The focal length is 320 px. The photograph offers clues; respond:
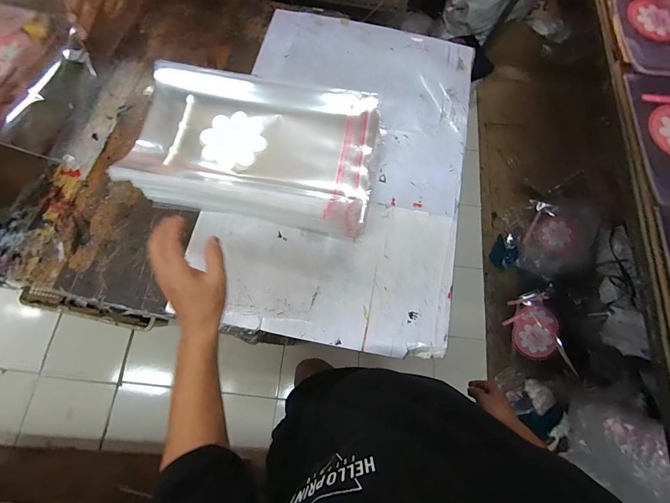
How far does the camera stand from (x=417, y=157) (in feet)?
2.077

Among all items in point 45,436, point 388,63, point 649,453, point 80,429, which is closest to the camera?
point 388,63

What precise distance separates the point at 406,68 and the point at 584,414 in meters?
1.278

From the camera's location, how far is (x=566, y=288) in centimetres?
134.4

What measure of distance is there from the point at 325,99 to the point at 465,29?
1394 millimetres

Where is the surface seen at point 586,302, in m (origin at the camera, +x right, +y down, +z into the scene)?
(1.000, 0.201, 1.299)

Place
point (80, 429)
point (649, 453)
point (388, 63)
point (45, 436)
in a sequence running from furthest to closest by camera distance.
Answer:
point (80, 429) > point (45, 436) > point (649, 453) > point (388, 63)

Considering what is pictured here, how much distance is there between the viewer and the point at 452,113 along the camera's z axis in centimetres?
66.8

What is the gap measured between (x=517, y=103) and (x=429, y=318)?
1692 millimetres

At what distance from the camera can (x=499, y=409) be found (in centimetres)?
62.7

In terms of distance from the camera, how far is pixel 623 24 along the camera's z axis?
3.031ft

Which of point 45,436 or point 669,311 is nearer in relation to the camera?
point 669,311

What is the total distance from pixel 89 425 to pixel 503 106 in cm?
243.8

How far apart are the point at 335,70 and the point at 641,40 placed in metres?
0.931

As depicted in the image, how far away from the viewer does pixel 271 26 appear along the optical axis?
2.406 ft

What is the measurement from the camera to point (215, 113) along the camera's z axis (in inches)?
23.52

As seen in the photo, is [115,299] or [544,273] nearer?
[115,299]

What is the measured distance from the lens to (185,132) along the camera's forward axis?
58.6 centimetres

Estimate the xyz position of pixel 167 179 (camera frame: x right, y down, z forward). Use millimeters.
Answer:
(-288, -125, 554)

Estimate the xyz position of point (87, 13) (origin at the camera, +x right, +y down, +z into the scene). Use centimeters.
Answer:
(-38.2, -36.8, 49.1)

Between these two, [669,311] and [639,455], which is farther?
[639,455]

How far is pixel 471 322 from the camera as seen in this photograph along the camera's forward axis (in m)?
1.364

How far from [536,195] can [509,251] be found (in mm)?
288
